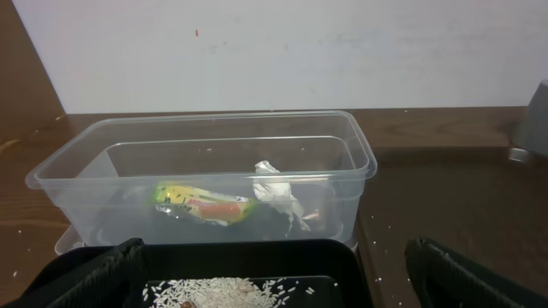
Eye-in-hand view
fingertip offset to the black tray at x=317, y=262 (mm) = right: 39, then down: 136, then forward: 124
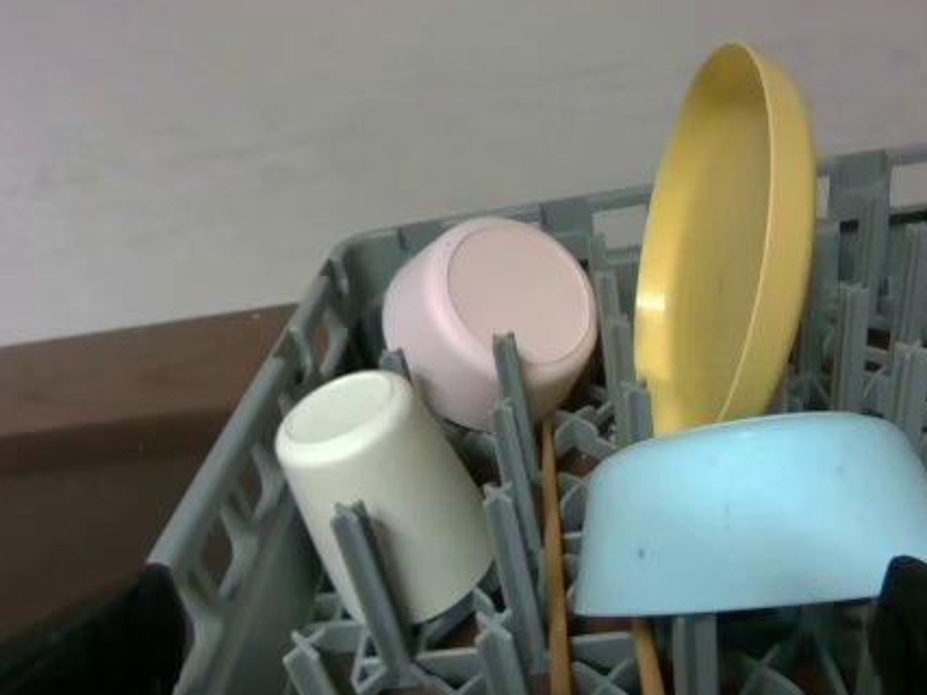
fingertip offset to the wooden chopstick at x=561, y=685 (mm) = right: 16, then down: 132, then forward: 106
